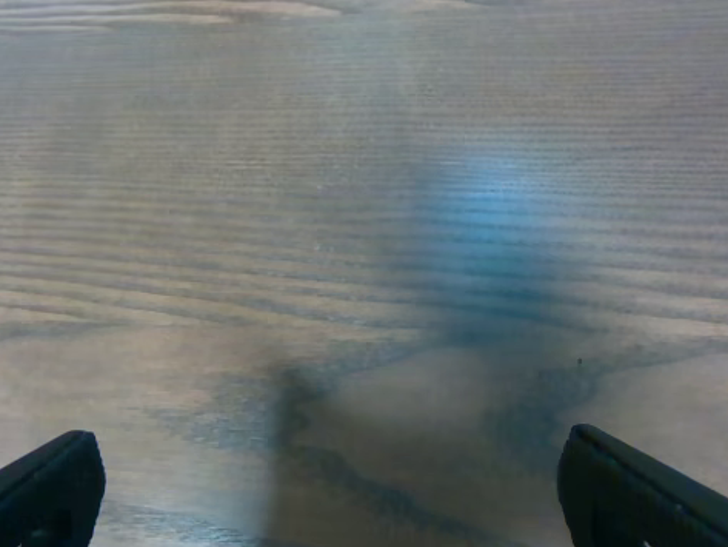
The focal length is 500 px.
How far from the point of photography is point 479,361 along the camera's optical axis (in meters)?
0.187

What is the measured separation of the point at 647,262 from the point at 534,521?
0.348 feet

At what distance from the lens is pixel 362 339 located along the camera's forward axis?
19.3cm

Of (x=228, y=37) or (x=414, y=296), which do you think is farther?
(x=228, y=37)

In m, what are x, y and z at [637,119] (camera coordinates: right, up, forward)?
(0.121, 0.068, 0.231)

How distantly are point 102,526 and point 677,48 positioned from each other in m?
0.320

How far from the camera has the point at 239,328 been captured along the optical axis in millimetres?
198

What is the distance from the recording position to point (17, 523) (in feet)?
0.220

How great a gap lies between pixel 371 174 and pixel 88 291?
13.6 cm

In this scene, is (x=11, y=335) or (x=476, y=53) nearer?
(x=11, y=335)

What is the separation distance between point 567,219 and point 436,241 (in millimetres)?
54

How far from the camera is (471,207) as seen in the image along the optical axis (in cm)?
21.6

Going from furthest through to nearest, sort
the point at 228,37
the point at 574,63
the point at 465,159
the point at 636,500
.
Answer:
the point at 228,37, the point at 574,63, the point at 465,159, the point at 636,500

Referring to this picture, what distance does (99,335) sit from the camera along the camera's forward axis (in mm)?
200

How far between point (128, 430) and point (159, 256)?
0.245 feet

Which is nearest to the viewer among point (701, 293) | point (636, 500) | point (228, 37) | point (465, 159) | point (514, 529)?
point (636, 500)

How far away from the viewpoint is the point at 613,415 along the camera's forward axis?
0.177 m

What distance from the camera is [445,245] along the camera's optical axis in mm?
209

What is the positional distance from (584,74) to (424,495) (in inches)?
7.96

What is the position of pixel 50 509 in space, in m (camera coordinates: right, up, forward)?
(-0.050, -0.038, 0.075)

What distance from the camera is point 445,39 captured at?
0.260 m

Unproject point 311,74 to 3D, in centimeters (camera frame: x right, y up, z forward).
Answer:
(-2.7, 10.2, 25.6)

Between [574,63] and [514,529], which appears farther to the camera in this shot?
[574,63]
